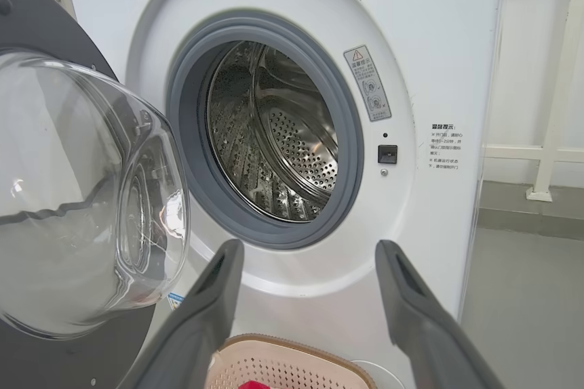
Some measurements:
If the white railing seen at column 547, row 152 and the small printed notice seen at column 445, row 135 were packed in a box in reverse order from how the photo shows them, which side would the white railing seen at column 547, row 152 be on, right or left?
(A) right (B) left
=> (B) left
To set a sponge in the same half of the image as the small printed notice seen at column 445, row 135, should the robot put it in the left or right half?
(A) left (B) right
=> (B) right
